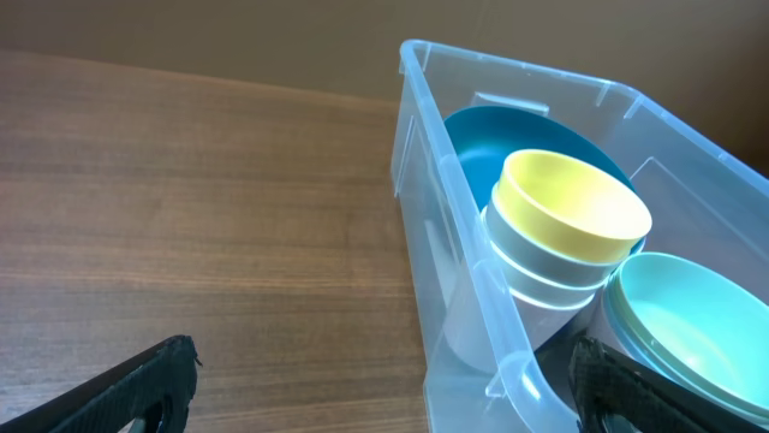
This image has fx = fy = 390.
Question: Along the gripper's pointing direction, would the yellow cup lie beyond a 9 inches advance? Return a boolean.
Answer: false

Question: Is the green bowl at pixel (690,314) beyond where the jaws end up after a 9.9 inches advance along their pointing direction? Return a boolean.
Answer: false

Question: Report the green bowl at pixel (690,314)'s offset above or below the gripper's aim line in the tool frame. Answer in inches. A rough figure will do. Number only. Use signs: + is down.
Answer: 5

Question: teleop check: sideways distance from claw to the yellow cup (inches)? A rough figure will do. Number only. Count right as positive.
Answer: 4

